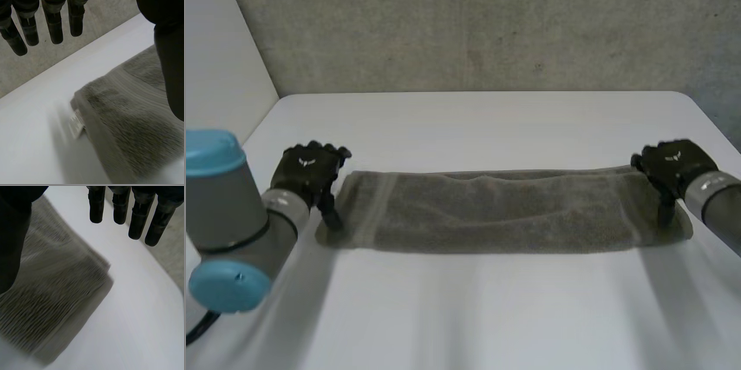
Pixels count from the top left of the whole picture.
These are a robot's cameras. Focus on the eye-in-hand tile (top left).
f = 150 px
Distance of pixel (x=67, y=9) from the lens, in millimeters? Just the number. 576
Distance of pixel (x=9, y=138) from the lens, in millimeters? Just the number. 299
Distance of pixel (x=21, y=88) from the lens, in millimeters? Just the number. 569
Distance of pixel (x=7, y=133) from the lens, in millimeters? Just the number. 320
